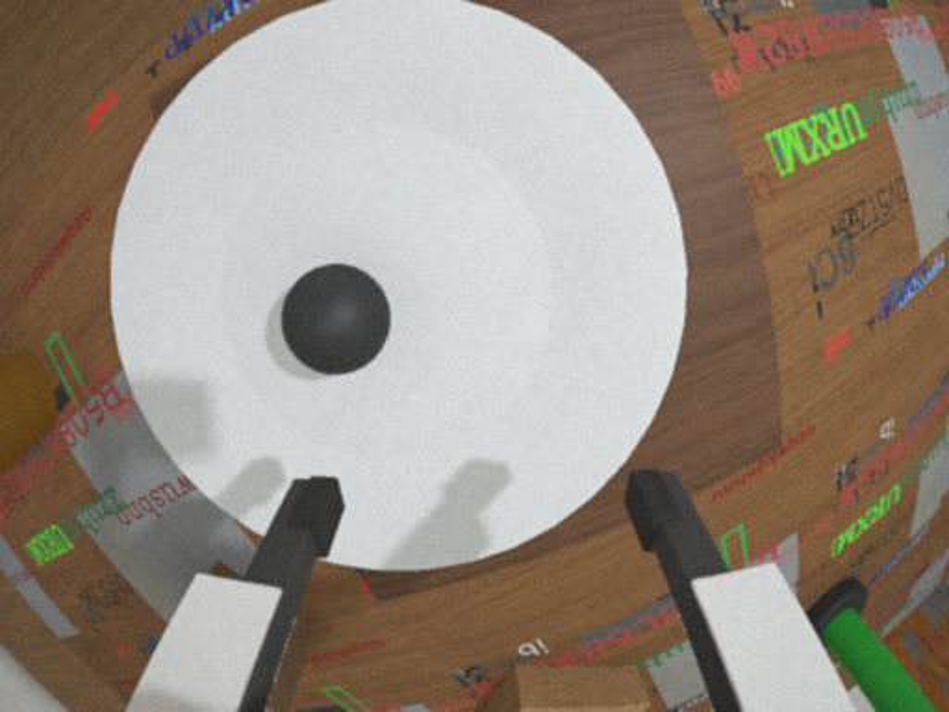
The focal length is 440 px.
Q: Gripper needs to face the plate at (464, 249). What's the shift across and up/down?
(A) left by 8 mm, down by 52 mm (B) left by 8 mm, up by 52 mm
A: B
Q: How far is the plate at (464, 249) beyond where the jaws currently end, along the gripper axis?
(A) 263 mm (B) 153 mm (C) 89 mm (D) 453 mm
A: C
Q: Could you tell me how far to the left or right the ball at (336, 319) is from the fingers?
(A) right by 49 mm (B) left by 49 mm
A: B
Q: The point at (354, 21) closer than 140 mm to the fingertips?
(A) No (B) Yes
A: A
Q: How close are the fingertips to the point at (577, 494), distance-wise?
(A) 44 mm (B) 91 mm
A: B
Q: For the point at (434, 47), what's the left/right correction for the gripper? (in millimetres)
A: left by 19 mm
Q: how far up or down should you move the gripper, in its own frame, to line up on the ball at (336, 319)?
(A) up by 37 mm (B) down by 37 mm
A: A
